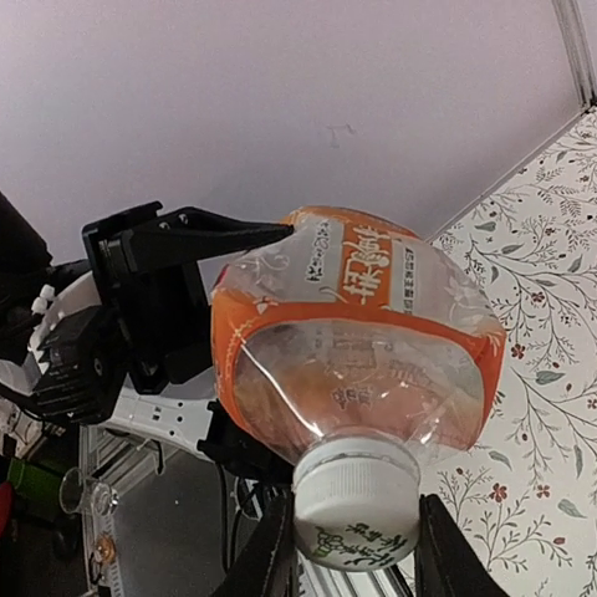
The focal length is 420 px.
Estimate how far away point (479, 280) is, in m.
0.547
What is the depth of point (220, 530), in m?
0.515
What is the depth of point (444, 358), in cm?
12.9
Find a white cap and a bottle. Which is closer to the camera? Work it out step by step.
White cap: at (356, 484), depth: about 8.4 cm
Bottle: at (358, 345), depth: about 12.6 cm
Compare the depths: 8.4 < 12.6
Closer: white cap
